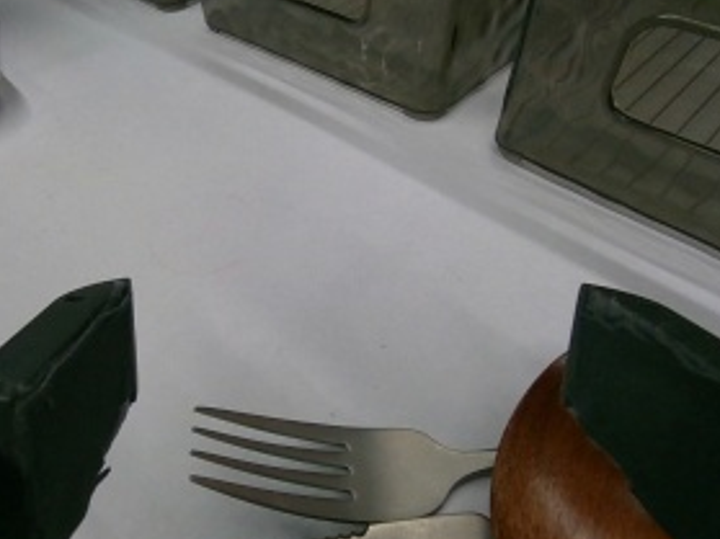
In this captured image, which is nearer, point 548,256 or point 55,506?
point 55,506

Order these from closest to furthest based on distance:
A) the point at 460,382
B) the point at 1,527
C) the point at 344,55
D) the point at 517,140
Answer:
the point at 1,527 < the point at 460,382 < the point at 517,140 < the point at 344,55

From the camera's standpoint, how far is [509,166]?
21.6 cm

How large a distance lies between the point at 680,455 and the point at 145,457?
0.116 metres

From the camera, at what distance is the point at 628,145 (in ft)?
0.605

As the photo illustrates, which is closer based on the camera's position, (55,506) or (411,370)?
(55,506)

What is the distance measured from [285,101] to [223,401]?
0.146 meters

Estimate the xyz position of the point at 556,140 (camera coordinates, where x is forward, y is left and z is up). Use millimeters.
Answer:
(200, -66, 44)

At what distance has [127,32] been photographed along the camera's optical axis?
11.52 inches

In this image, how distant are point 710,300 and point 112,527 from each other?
0.175 metres

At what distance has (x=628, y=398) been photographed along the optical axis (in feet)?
0.275

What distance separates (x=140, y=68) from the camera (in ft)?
0.878

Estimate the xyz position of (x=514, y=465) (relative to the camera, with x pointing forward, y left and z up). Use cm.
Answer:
(12.2, -3.2, -4.1)

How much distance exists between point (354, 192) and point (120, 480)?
12.3 centimetres

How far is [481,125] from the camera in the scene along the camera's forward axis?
233 millimetres

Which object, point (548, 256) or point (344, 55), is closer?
point (548, 256)

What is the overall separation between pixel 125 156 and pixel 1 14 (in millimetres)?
185

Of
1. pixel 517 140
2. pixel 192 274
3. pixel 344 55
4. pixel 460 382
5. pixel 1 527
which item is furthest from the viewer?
pixel 344 55

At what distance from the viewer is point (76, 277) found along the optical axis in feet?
0.582

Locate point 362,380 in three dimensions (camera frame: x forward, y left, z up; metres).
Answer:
(0.154, 0.000, -0.030)

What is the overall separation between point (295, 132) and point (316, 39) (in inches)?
1.85

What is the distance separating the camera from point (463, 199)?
20.3 centimetres

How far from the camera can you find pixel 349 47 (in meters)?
0.235
